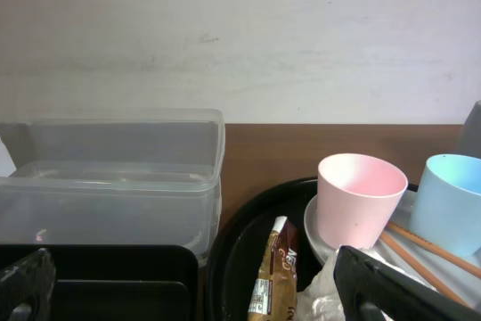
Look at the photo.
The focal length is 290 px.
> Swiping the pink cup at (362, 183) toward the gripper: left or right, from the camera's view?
Left
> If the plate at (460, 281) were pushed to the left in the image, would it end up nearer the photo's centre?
Yes
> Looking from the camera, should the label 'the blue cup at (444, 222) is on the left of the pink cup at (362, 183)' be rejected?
Yes
